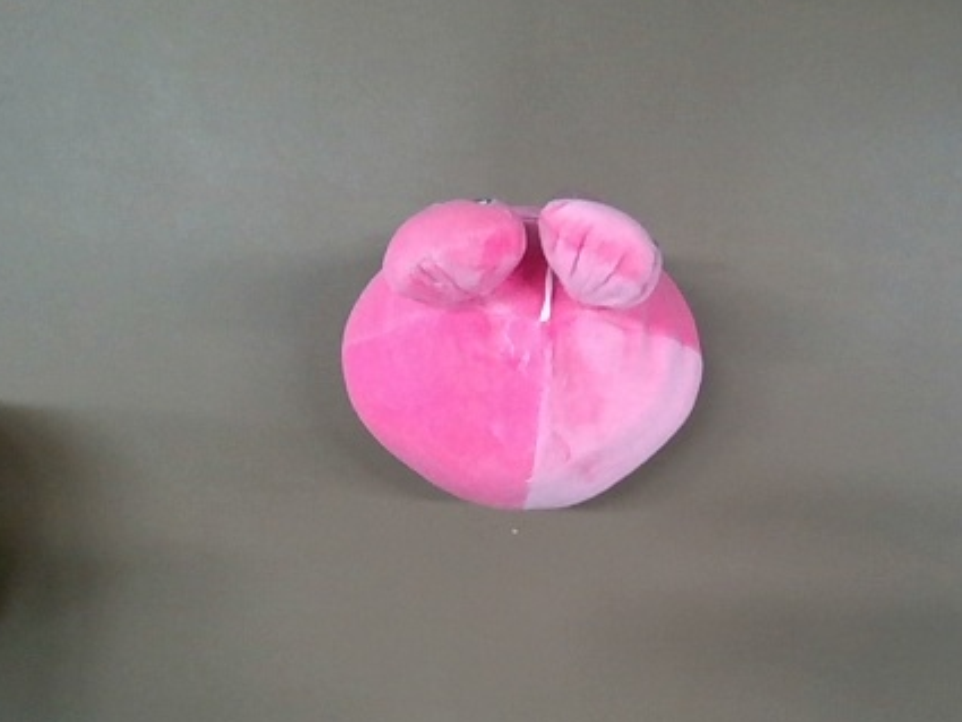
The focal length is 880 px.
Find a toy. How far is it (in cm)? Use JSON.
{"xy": [519, 345], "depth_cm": 38.8}
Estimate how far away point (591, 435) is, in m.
0.42
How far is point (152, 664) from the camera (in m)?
0.56
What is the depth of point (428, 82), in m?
0.50
